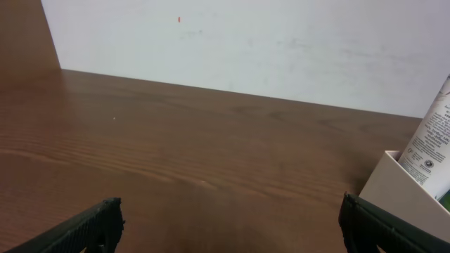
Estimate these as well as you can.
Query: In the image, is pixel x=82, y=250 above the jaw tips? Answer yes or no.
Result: No.
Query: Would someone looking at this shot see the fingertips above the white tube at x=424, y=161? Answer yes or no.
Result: No.
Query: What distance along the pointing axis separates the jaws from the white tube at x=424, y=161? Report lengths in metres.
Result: Close to 0.126 metres.
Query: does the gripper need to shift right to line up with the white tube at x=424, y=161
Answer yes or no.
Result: yes
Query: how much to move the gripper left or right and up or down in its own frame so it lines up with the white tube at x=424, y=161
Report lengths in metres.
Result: It's 0.208 metres to the right and 0.064 metres down.
